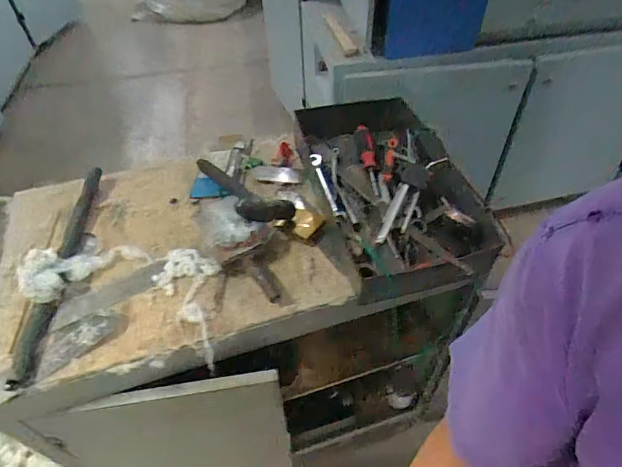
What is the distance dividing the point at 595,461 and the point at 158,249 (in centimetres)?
66.1

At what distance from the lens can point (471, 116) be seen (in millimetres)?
1603

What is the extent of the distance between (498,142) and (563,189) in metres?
0.464

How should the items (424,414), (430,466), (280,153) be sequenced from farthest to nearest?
(424,414)
(280,153)
(430,466)

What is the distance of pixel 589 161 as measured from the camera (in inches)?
72.90

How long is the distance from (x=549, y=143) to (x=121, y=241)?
1.652 m

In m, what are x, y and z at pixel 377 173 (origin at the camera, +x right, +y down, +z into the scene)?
(0.119, -0.107, 0.763)

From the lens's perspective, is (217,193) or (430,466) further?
(217,193)

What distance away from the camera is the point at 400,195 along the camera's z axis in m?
0.690

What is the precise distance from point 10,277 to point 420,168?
0.709 metres

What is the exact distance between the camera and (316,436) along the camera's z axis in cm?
114.4

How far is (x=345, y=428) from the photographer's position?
3.790 ft

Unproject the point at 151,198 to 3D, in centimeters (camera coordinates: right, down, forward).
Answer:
(-31.4, -6.9, 83.7)

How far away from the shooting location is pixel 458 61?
146.8cm

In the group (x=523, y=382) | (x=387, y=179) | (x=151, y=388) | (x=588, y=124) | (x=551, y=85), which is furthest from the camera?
(x=588, y=124)

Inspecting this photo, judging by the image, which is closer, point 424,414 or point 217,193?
point 217,193

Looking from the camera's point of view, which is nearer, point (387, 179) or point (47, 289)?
point (47, 289)

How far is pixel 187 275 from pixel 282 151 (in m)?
0.341

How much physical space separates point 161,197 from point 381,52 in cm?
94.9

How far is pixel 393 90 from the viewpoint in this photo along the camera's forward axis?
1486 mm

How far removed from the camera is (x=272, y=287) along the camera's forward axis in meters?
0.658

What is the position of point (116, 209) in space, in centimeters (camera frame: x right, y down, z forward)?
(-35.9, -4.5, 78.4)

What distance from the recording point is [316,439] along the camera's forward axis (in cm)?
114.6
